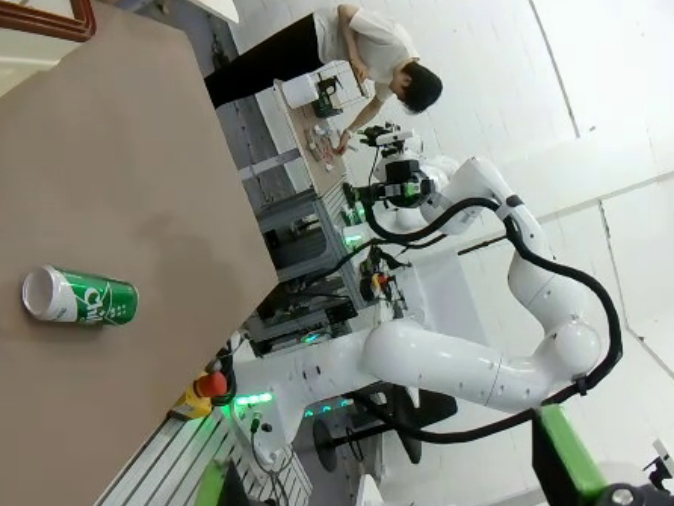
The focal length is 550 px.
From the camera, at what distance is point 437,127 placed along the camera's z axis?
4191 millimetres

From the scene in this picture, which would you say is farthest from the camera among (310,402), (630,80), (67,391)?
(630,80)

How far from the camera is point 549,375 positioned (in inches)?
36.47

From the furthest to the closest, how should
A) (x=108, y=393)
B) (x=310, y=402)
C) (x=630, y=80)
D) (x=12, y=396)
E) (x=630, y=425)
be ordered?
(x=630, y=80), (x=630, y=425), (x=310, y=402), (x=108, y=393), (x=12, y=396)

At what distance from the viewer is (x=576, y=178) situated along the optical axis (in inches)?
159.43

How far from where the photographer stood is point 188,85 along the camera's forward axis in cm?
102.4

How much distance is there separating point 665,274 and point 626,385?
1.16 m

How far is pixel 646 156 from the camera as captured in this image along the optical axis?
382.2 centimetres

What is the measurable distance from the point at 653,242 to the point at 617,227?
362 mm

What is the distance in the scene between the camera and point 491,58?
3893 mm

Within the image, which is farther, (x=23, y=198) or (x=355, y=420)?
(x=355, y=420)

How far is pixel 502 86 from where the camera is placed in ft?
12.97

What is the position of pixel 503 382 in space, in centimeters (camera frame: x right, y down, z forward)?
(29.7, 23.1, 92.6)

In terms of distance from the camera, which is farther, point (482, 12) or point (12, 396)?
point (482, 12)

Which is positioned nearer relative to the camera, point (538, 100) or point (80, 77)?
point (80, 77)

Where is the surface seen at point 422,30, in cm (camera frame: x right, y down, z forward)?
(64.5, -171.5, 394.9)

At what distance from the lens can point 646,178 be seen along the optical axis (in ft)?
12.72

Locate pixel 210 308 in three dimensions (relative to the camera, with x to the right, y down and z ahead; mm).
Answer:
(-196, 86, 832)

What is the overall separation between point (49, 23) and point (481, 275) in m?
4.19

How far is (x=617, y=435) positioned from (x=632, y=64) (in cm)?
274.8

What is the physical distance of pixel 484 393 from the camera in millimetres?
934

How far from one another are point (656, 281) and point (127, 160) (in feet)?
14.96

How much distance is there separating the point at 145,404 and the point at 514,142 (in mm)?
3978
